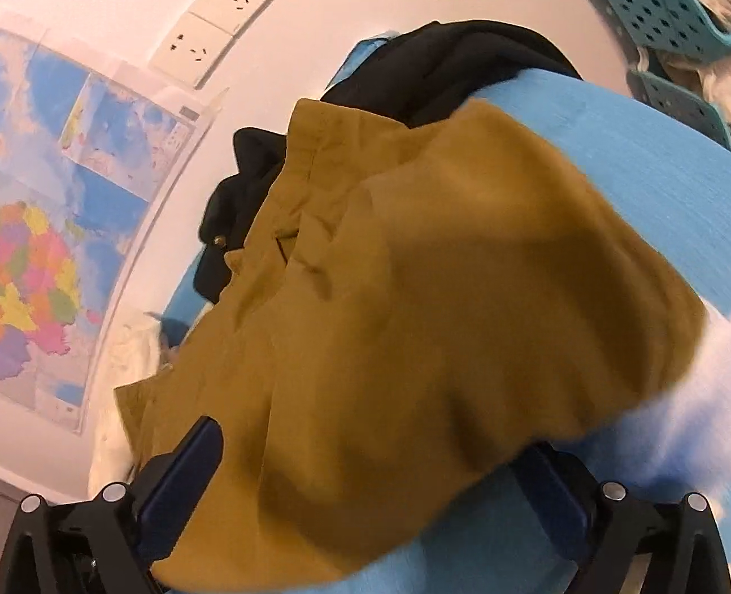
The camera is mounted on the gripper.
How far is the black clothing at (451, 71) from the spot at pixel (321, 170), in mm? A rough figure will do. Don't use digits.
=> One hundred twelve millimetres
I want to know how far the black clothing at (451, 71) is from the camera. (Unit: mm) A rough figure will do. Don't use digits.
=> One hundred eighty-nine millimetres
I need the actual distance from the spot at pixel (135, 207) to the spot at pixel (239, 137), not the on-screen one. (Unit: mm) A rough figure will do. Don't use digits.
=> Two hundred twenty-one millimetres
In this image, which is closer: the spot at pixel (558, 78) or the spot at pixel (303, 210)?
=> The spot at pixel (558, 78)
